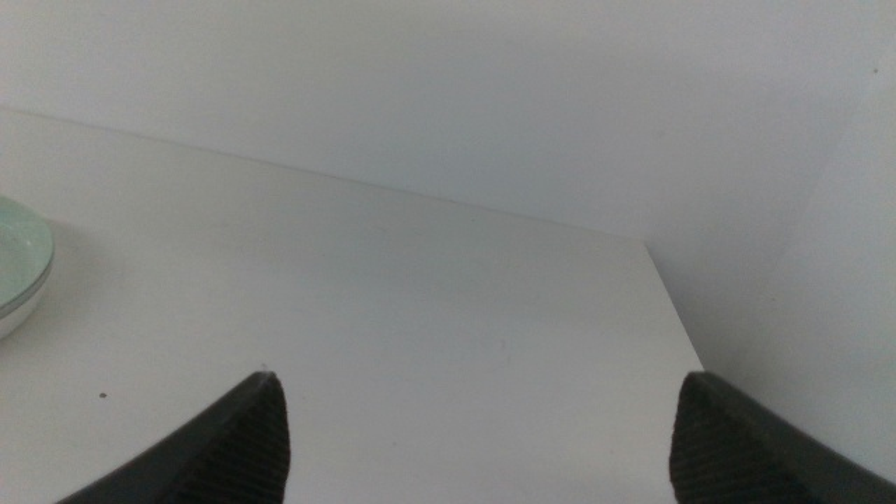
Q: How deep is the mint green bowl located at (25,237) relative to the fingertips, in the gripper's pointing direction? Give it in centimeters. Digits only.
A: 28.2
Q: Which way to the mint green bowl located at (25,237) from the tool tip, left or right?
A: left
